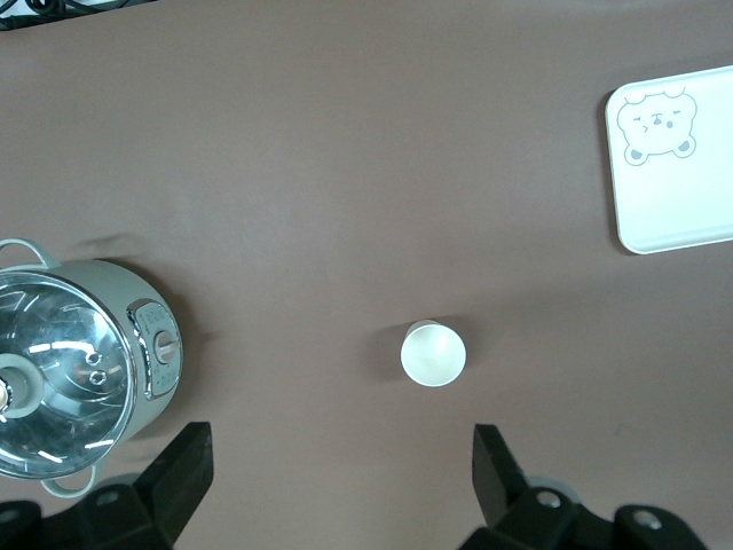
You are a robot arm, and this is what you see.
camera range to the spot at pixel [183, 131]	59.3 cm
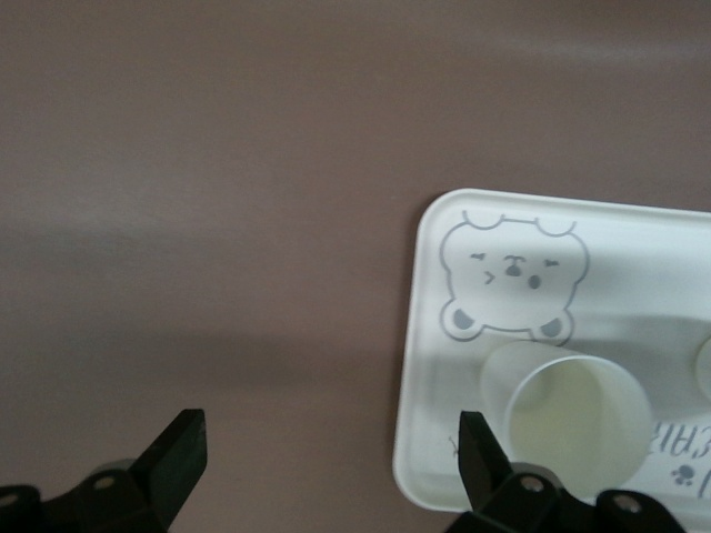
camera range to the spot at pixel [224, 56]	29.2 cm
